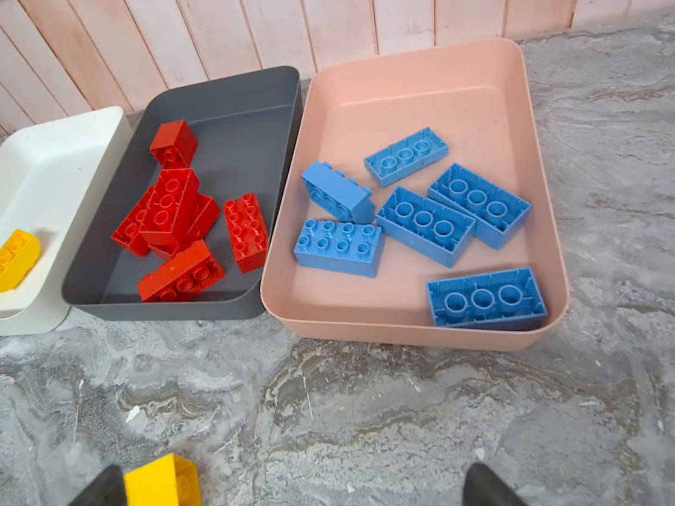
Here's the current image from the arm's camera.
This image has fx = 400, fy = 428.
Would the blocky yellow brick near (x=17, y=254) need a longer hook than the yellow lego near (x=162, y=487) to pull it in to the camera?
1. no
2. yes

2.

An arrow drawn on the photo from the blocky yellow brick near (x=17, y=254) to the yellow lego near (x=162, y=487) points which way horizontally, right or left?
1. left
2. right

2.

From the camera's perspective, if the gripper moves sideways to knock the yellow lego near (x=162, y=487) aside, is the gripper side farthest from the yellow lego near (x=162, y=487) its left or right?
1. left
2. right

2.

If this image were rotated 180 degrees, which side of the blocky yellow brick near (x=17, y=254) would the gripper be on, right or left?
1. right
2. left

2.

